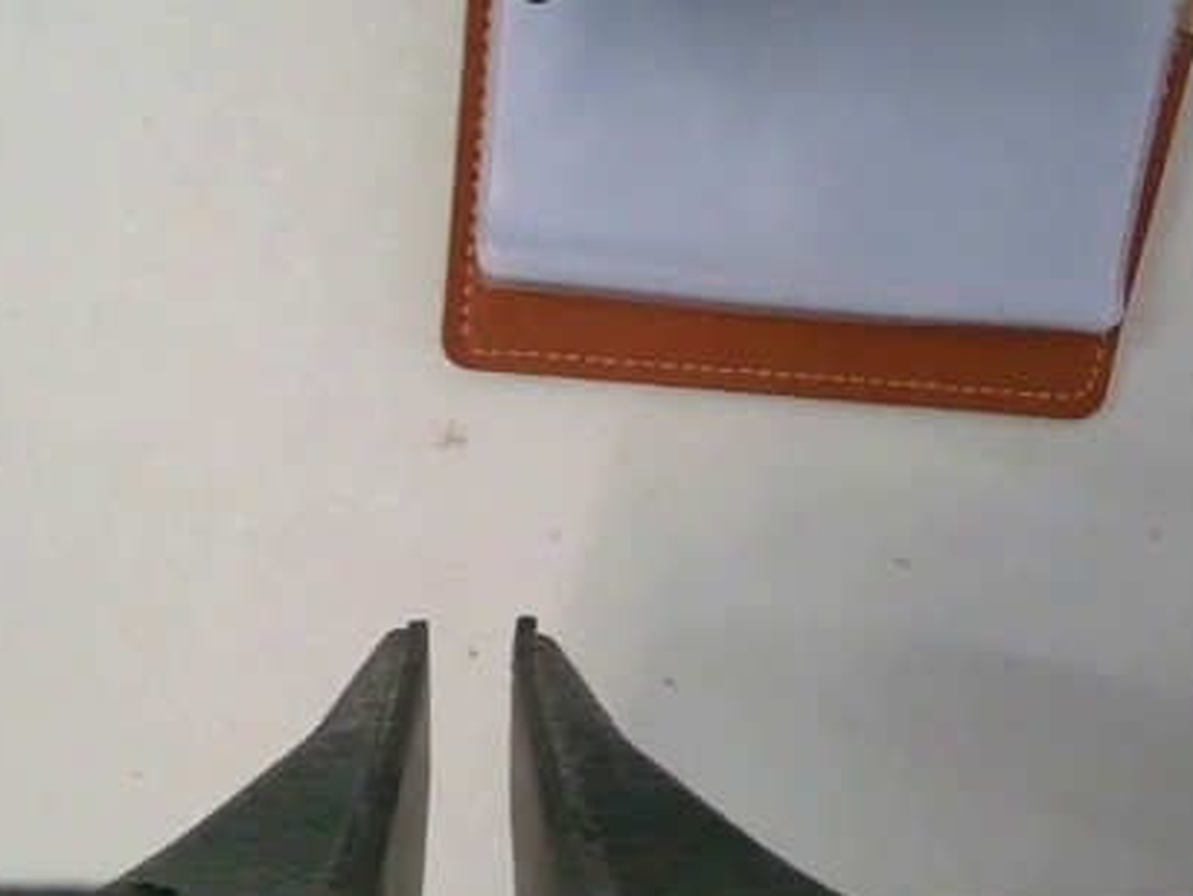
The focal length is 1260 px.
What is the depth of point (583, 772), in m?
0.10
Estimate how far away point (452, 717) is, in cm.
21.3
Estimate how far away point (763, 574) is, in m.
0.20
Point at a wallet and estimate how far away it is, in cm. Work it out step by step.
Position in the image: (816, 141)
Edges: (465, 65), (1173, 120)
Apparent size = √((1173 - 465)² + (120 - 65)²) = 710 px
True size ≈ 10.2 cm
Depth = focal length × true size / apparent size = 1260 × 10.2 / 710 = 18.1 cm
